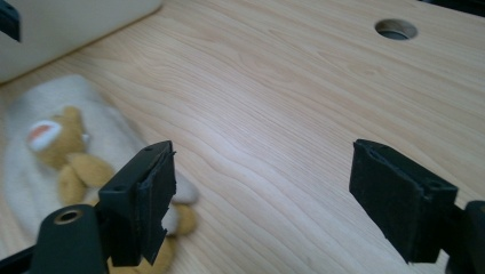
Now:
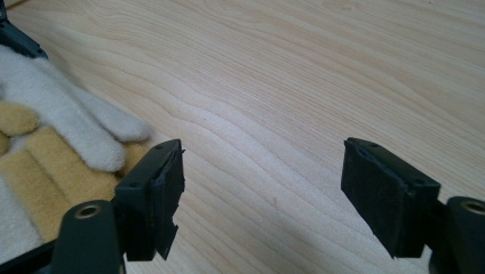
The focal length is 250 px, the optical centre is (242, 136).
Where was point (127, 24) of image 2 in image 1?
[171, 76]
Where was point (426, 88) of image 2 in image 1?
[444, 158]
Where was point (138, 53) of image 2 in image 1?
[183, 105]
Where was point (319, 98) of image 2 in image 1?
[347, 162]
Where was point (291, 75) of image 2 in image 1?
[320, 137]
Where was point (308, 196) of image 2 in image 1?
[338, 258]
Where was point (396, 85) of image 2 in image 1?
[416, 152]
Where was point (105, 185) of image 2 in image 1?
hidden
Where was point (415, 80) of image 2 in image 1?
[434, 149]
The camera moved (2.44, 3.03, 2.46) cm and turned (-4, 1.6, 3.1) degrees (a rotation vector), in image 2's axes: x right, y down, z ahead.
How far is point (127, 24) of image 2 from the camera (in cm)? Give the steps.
Match in image 1: (171, 76)
Lens distortion: small
Corrected for the turn = (171, 76) rotated by (4, -1.6, -3.1) degrees = (158, 61)
Parallax in y = 61 - 24 = 37 px
Pixels from centre = 61 - 136 = -75 px
Depth = (focal length * move down - pixels from centre * move ahead) / parallax = (250 * 3.03 - (-75) * 2.46) / 37 = (757.5 - (-184.5)) / 37 = 942 / 37 = 25.5 cm
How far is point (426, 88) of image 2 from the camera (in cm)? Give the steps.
Match in image 1: (444, 158)
Lens distortion: small
Corrected for the turn = (444, 158) rotated by (4, -1.6, -3.1) degrees = (433, 130)
Parallax in y = 130 - 88 = 42 px
Pixels from centre = 130 - 136 = -6 px
Depth = (focal length * move down - pixels from centre * move ahead) / parallax = (250 * 3.03 - (-6) * 2.46) / 42 = (757.5 - (-14.76)) / 42 = 772.26 / 42 = 18.4 cm
